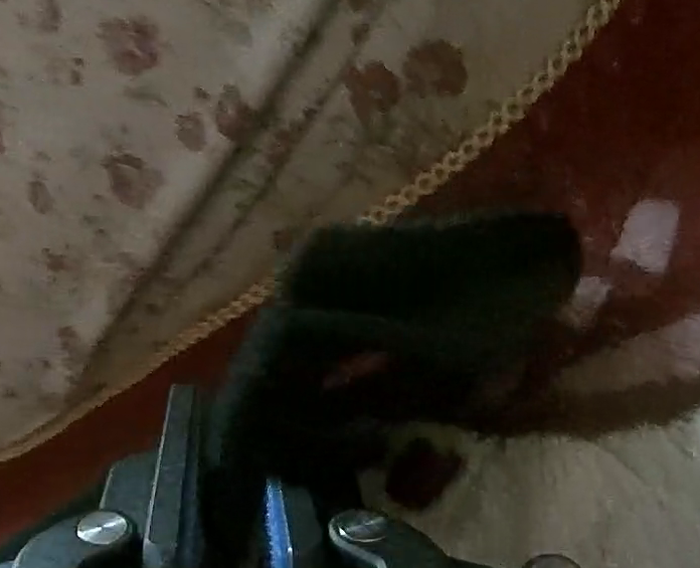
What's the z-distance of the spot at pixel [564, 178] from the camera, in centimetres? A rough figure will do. The camera is 20 cm from the spot at pixel [564, 178].
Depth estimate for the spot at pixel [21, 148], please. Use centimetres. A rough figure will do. That's 28 cm.
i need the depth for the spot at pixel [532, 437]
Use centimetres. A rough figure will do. The spot at pixel [532, 437] sits about 16 cm away.
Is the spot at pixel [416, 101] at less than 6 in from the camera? nope
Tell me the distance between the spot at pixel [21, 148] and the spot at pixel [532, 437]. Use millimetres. Roughly 275 mm in a straight line.
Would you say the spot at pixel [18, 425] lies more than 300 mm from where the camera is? yep
